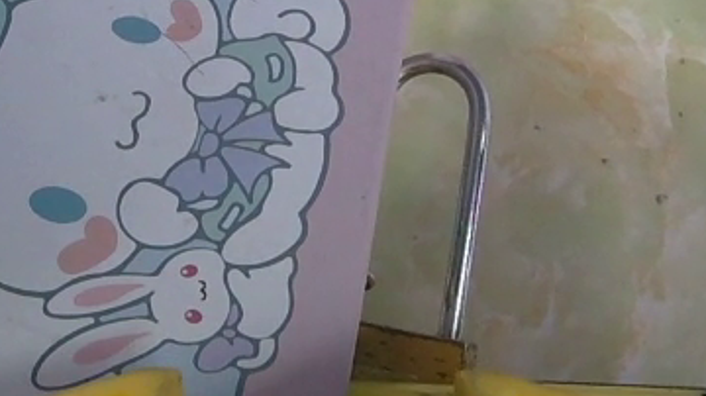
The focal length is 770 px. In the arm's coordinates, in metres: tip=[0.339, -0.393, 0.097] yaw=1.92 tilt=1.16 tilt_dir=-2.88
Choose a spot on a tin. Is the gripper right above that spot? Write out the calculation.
Tin: pixel (73, 100)
Where the gripper would land: (300, 389)
Gap right in the picture: about -0.038 m
Gap up in the picture: about 0.044 m
Picture right, in the arm's axes = (cos(yaw), sin(yaw)) = (cos(1.92), sin(1.92)) = (-0.342, 0.940)
Picture up, in the arm's axes = (-sin(yaw), cos(yaw)) = (-0.940, -0.342)
Move = gap right * picture right + gap up * picture up = -0.038 * (-0.342, 0.940) + 0.044 * (-0.940, -0.342) = (-0.028, -0.051) m
New position = tip + move = (0.339, -0.393) + (-0.028, -0.051) = (0.311, -0.444) m
Length of the move = sqrt((-0.028)^2 + (-0.051)^2) = 0.058 m
Lined up (within 0.02 m)? 0.058 >= 0.02, so no
